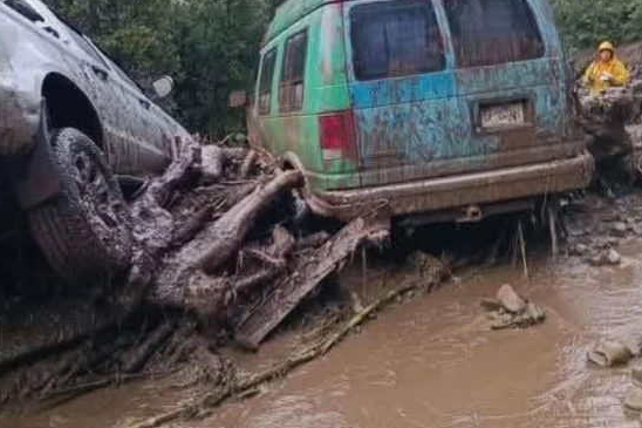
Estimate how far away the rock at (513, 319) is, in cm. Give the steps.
Endpoints: (489, 324), (545, 312)
Physical span: about 30.4 cm
Span in the image = sqrt((545 - 489)^2 + (324 - 312)^2) = 57 px
Focal length: about 800 px
Distance = focal length * physical span / span in the image = 800 * 30.4 / 57 = 426.7 cm
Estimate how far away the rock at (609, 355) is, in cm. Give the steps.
Endpoints: (586, 354), (632, 354)
Physical span: about 19.9 cm
Span in the image = 632 - 586 = 46 px
Distance = focal length * physical span / span in the image = 800 * 19.9 / 46 = 346.1 cm
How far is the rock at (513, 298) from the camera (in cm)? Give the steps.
Endpoints: (498, 287), (523, 312)
Physical span: about 19.0 cm
Span in the image = sqrt((523 - 498)^2 + (312 - 287)^2) = 35 px
Distance = focal length * physical span / span in the image = 800 * 19.0 / 35 = 434.3 cm
